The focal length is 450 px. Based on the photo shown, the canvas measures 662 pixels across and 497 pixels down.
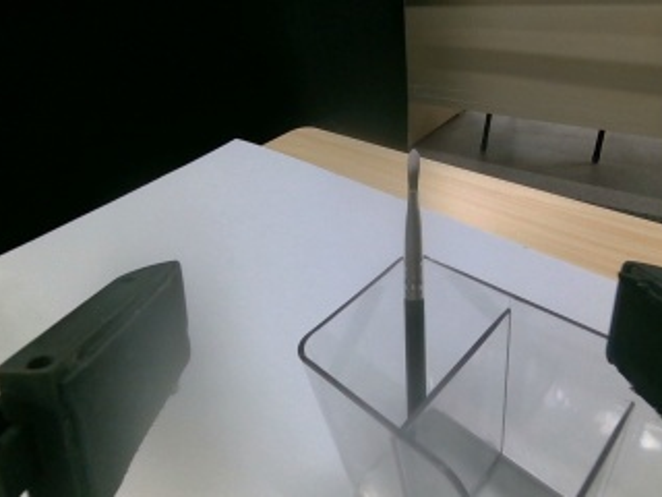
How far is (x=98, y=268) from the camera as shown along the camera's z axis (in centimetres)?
39.6

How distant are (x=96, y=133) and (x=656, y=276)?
0.836 m

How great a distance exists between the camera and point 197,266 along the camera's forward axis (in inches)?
14.46

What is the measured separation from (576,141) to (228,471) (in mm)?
1843

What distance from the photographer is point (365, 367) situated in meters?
0.169

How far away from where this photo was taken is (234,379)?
0.268 meters

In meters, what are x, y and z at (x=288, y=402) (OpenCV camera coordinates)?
(-0.023, 0.084, 0.247)

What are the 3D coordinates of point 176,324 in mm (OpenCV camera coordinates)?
(-30, 15, 89)

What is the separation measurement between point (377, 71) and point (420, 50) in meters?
0.440

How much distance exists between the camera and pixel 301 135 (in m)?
0.596

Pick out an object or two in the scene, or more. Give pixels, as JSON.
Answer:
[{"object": "clear holder", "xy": [456, 413]}]

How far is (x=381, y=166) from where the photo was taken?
1.596 ft

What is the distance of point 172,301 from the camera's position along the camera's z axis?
0.284 feet

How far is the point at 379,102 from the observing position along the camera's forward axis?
48.26 inches

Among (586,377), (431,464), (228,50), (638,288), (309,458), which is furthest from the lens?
(228,50)

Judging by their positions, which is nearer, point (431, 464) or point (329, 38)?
point (431, 464)

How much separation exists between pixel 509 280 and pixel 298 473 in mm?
170

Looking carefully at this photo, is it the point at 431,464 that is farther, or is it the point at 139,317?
the point at 431,464
